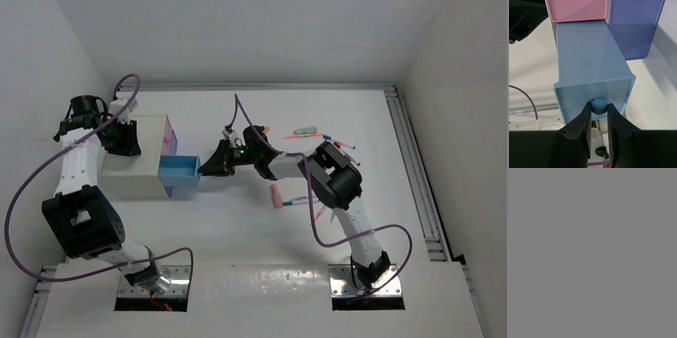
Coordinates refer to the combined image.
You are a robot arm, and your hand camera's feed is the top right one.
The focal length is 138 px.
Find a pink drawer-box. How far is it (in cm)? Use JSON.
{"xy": [577, 8], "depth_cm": 17.7}
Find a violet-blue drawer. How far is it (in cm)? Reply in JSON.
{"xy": [635, 24], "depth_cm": 20.8}
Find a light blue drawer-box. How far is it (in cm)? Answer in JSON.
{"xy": [589, 59], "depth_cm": 13.7}
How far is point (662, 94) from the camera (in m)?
0.222
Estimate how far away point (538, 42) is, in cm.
60.0
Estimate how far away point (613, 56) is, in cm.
14.5
